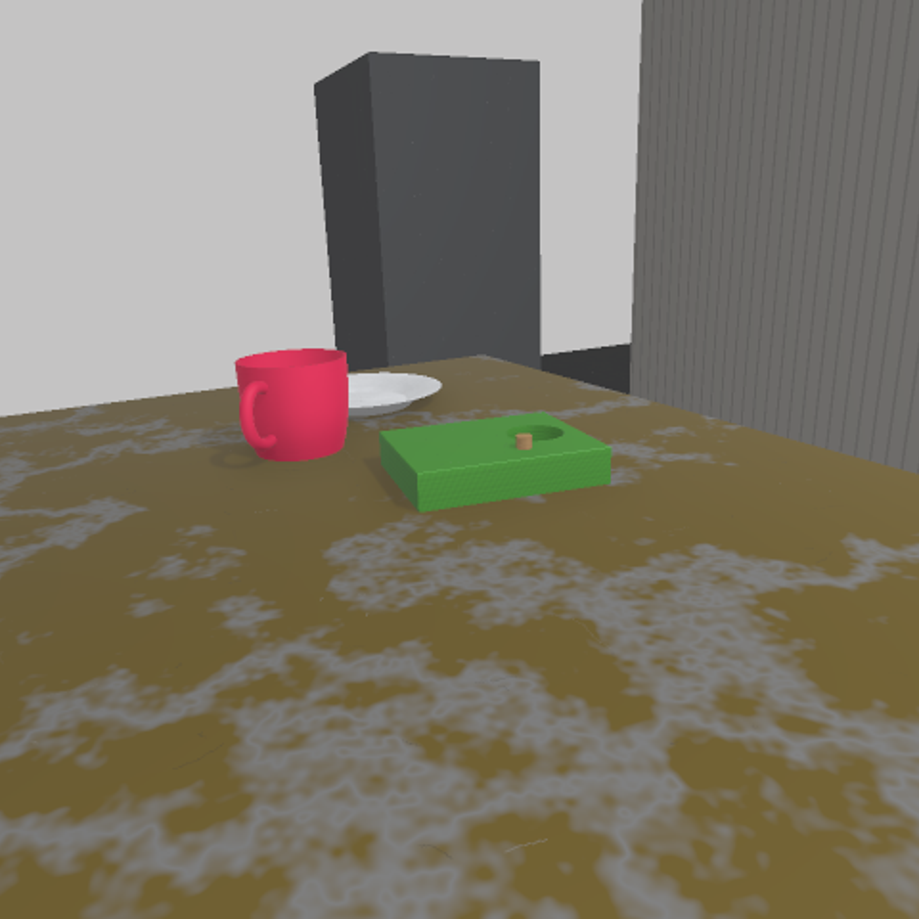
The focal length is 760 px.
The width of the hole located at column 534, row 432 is 43 mm.
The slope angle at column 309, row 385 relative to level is 89°.
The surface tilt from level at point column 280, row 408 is 86°.
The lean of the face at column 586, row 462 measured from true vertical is 1°.
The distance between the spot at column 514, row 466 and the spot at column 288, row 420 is 194 mm.
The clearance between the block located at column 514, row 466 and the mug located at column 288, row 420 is 48 mm.
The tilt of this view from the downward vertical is 73°.
